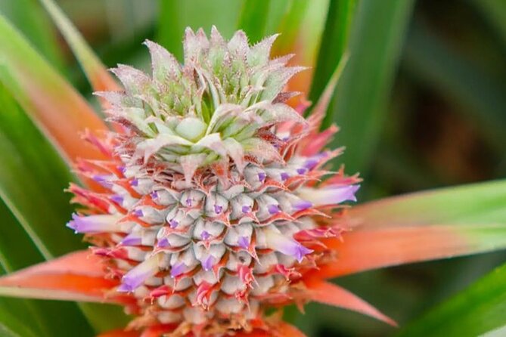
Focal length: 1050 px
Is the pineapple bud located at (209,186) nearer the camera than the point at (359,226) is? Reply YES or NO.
YES.
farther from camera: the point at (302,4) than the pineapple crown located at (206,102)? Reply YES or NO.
YES.
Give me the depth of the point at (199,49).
The point at (199,49) sits about 26.5 cm away.
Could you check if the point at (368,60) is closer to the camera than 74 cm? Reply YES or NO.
YES.
